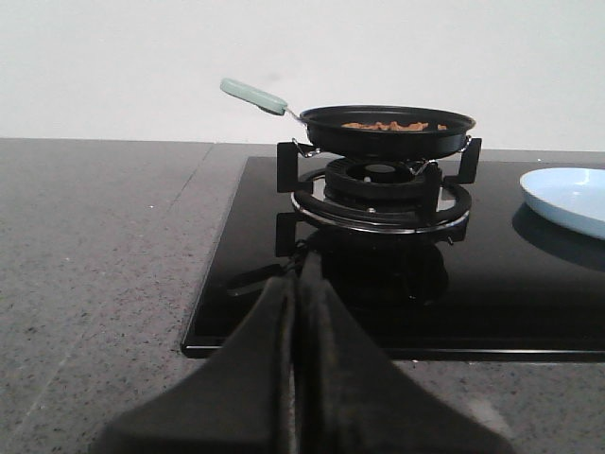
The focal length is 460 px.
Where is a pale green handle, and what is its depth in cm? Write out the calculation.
Position in the image: (267, 101)
Edges: (221, 83), (284, 109)
Apparent size = sqrt((284 - 221)**2 + (109 - 83)**2) = 68 px
True size ~ 6.2 cm
Depth = focal length * true size / apparent size = 460 * 6.2 / 68 = 41.9 cm
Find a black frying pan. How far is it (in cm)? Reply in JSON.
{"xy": [431, 142], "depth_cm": 38.4}
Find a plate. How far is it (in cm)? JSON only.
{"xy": [563, 194], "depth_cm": 48.5}
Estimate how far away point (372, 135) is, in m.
0.38
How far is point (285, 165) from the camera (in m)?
0.44
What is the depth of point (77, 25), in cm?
65.7
